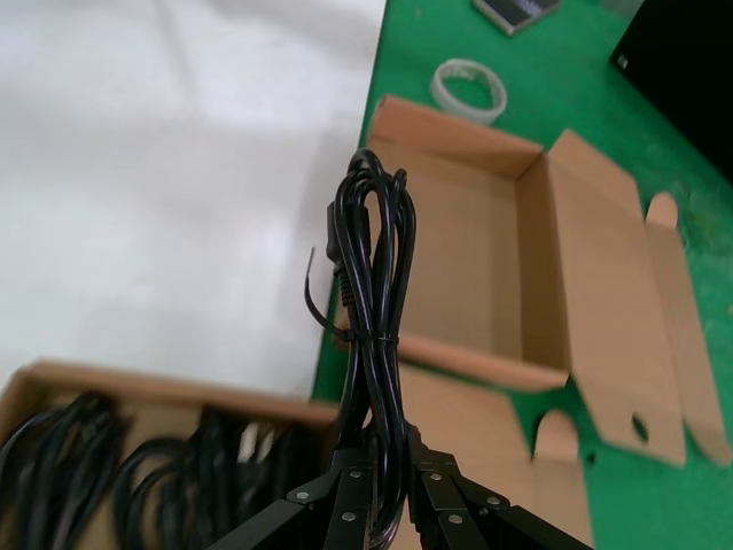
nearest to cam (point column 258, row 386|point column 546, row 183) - Point column 258, row 386.
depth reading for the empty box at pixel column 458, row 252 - 43 centimetres.
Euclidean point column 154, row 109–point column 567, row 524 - 49 centimetres.
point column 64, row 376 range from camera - 24 centimetres.
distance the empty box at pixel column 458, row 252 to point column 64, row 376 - 33 centimetres.
